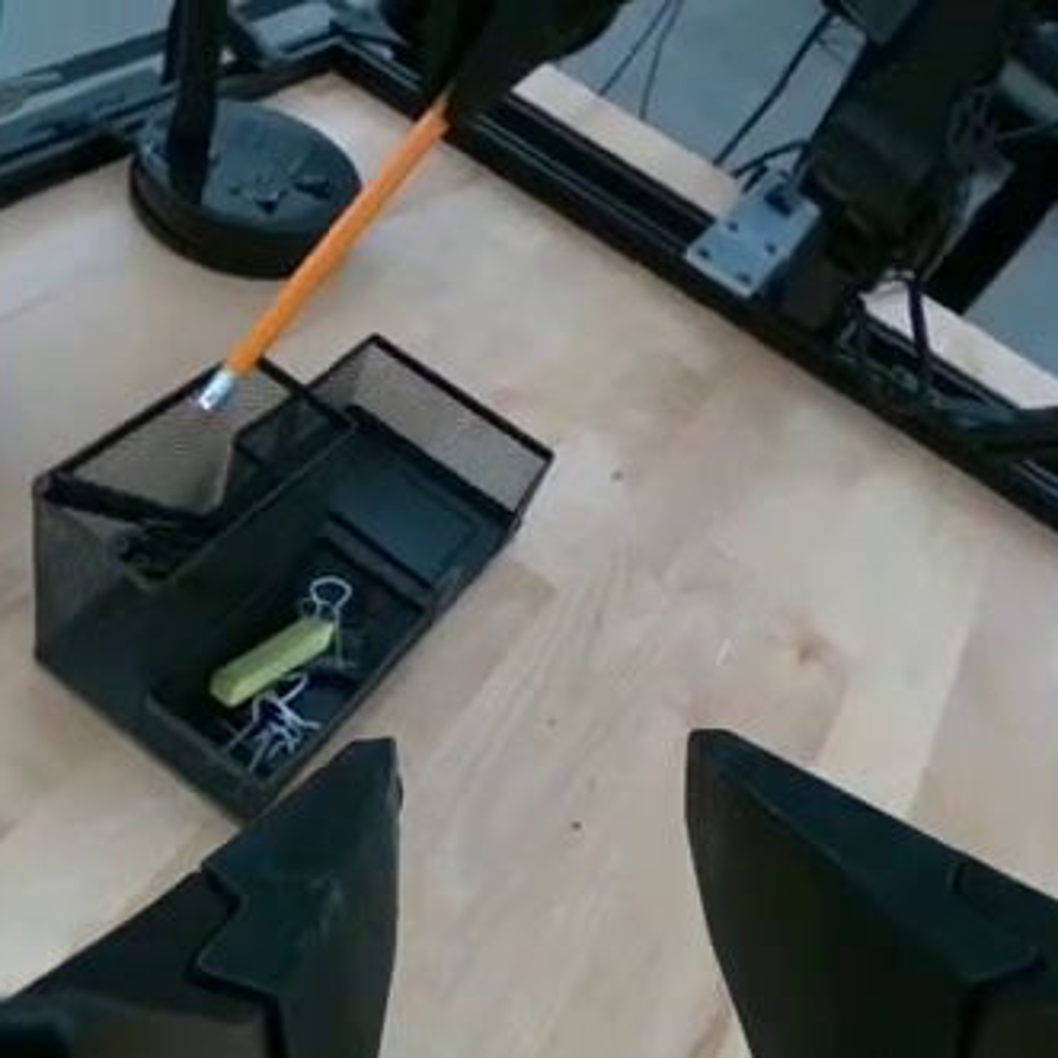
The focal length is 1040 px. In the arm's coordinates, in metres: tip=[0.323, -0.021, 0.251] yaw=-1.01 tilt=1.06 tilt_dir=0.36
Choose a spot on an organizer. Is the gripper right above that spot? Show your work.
Organizer: at (263, 509)
Going straight down, the gripper lands: below the image
Error right in the image ≈ -0.014 m
Error up in the image ≈ 0.177 m
Image right, in the arm's axes = (cos(yaw), sin(yaw)) = (cos(-1.01), sin(-1.01)) = (0.532, -0.847)
Image up, in the arm's axes = (-sin(yaw), cos(yaw)) = (0.847, 0.532)
Move = error right · image right + error up · image up = -0.014 · (0.532, -0.847) + 0.177 · (0.847, 0.532) = (0.142, 0.106) m
Target = tip + move = (0.323, -0.021) + (0.142, 0.106) = (0.465, 0.085) m
Length of the move = √(0.142² + 0.106²) = 0.177 m
Lined up (within 0.02 m)? 0.177 ≥ 0.02, so no
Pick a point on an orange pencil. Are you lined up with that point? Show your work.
Orange pencil: at (426, 129)
Going straight down, the gripper lands: below the image
Error right in the image ≈ 0.004 m
Error up in the image ≈ 0.235 m
Image right, in the arm's axes = (cos(yaw), sin(yaw)) = (cos(-1.01), sin(-1.01)) = (0.532, -0.847)
Image up, in the arm's axes = (-sin(yaw), cos(yaw)) = (0.847, 0.532)
Move = error right · image right + error up · image up = 0.004 · (0.532, -0.847) + 0.235 · (0.847, 0.532) = (0.201, 0.122) m
Target = tip + move = (0.323, -0.021) + (0.201, 0.122) = (0.524, 0.101) m
Length of the move = √(0.201² + 0.122²) = 0.235 m
Lined up (within 0.02 m)? 0.235 ≥ 0.02, so no
